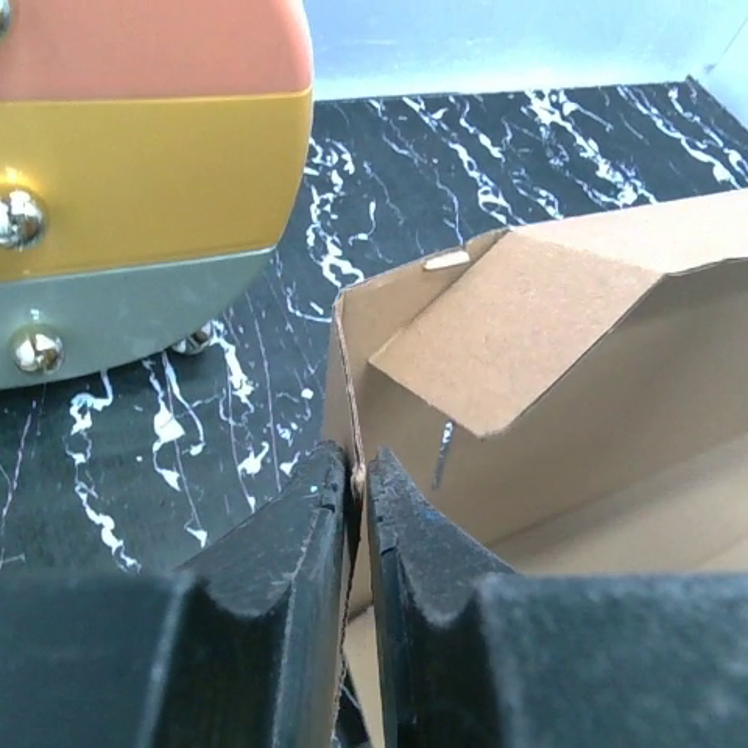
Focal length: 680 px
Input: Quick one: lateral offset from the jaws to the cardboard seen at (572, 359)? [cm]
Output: right 5.0
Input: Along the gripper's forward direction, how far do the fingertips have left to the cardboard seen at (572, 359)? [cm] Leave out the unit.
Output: 2.1
